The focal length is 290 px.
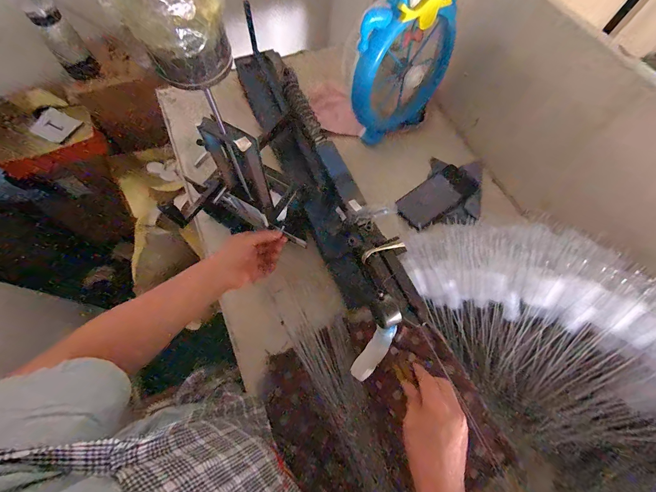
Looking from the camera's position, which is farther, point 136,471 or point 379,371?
point 379,371

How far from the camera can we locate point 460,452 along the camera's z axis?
0.988 ft

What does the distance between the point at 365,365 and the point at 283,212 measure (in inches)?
10.59

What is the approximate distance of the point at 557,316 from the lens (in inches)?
14.12

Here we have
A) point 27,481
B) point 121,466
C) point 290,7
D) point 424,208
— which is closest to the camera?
point 27,481

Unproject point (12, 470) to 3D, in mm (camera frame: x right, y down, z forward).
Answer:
(-180, 128, 166)

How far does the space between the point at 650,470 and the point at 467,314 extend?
0.890 feet

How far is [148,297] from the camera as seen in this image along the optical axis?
1.232ft

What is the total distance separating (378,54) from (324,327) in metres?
0.465

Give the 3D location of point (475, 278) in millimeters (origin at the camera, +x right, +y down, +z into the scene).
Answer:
(199, 43, 392)

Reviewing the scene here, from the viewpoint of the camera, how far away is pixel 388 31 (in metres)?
0.462

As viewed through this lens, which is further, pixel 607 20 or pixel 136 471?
pixel 607 20

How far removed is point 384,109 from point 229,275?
1.574 ft

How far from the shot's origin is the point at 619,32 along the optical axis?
1589mm

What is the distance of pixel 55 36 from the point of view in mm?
754

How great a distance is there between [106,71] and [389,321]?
1.097 meters

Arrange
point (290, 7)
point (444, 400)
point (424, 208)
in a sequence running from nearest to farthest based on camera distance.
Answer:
point (444, 400) < point (424, 208) < point (290, 7)

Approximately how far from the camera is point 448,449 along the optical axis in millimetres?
299

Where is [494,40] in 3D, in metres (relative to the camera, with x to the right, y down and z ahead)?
(0.311, -0.385, 0.543)

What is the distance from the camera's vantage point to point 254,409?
39.2 centimetres

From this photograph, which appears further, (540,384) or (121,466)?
(540,384)

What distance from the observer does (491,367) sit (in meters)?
0.425

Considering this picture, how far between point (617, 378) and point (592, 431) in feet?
0.284
